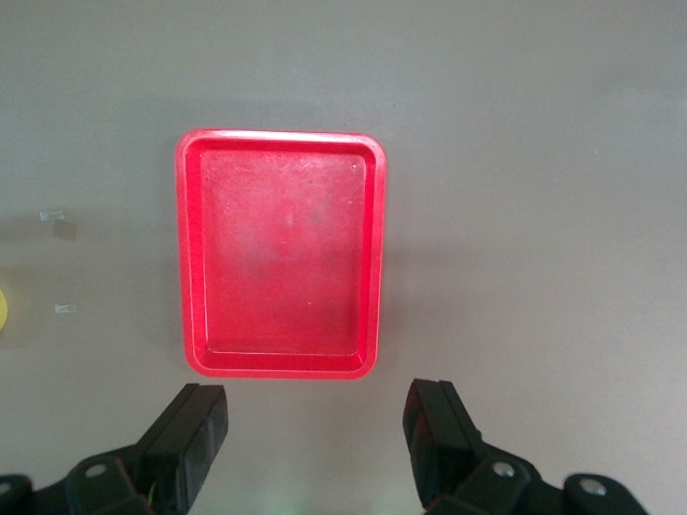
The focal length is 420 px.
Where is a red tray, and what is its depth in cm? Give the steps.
Pixel: (280, 259)
Edges: (277, 378), (281, 132)
Size in pixels = √((281 - 277)² + (378 - 132)²) = 246 px
Real size ≈ 33.3 cm
Distance from the camera = focal length × real size / size in pixels = 420 × 33.3 / 246 = 56.9 cm
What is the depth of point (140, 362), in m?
0.60
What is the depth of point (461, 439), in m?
0.17
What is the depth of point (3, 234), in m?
0.56
